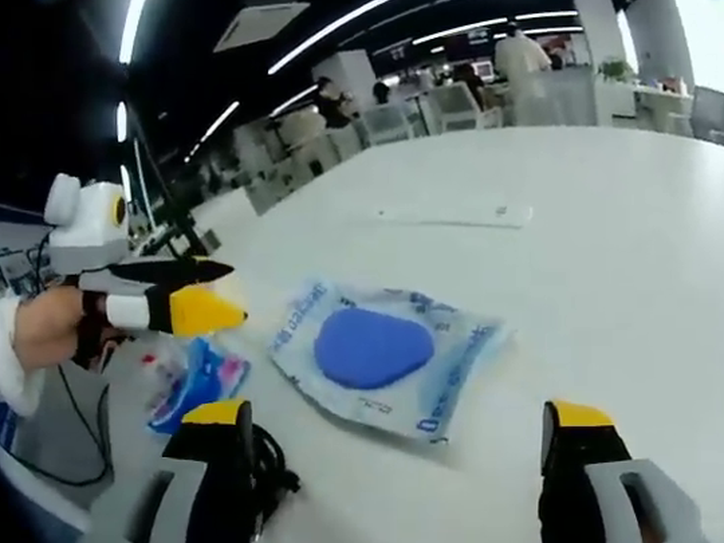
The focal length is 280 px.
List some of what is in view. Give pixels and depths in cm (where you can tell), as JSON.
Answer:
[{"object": "black cable", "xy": [268, 480]}, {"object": "smaller shiny blue-and-pink wrapper", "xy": [195, 381], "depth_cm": 24.9}]

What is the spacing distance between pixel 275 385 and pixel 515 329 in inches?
8.47

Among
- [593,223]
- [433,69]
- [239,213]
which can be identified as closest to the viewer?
[593,223]

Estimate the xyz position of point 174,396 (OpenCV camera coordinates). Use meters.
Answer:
(-0.228, 0.145, 0.262)

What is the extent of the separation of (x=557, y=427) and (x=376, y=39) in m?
6.15

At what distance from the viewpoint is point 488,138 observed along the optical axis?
66.5cm

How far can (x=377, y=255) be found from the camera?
363 mm

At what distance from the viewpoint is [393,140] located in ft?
9.48

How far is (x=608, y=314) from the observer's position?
6.16 inches

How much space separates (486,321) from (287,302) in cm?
24.8

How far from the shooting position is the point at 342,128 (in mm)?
3438

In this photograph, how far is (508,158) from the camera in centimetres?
48.6

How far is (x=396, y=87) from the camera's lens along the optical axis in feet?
9.57

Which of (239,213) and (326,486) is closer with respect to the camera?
(326,486)

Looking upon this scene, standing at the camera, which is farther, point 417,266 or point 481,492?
point 417,266

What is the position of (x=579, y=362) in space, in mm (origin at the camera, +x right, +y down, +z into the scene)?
(146, 62, 143)

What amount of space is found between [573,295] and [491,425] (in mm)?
131

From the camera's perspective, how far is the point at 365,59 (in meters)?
4.44
